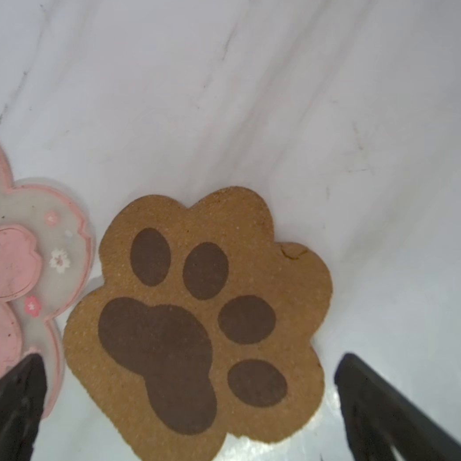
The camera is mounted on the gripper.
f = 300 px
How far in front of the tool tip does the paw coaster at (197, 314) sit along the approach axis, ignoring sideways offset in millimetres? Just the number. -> 40
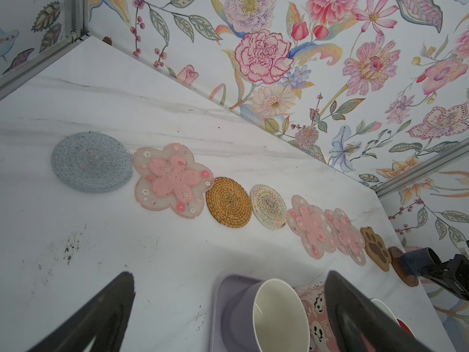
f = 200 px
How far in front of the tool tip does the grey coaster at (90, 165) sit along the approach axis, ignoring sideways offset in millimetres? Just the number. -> 215
